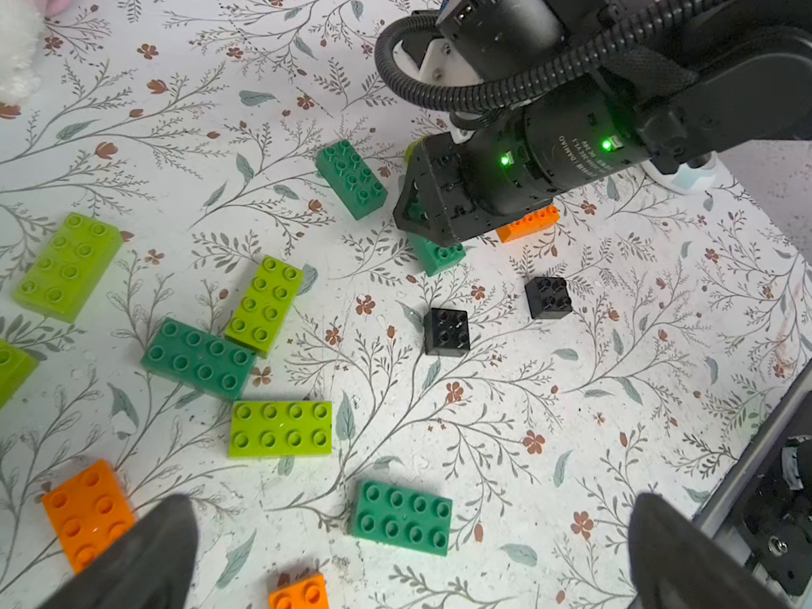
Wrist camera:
Query: From the camera's view, does the lime green brick at x=55, y=289 add to the count of things on the gripper's left side?
Result: Yes.
Query: Would a gripper entering from the right border of the photo reach the lime green brick at x=55, y=289 sooner than one entering from the left border?
Result: No.
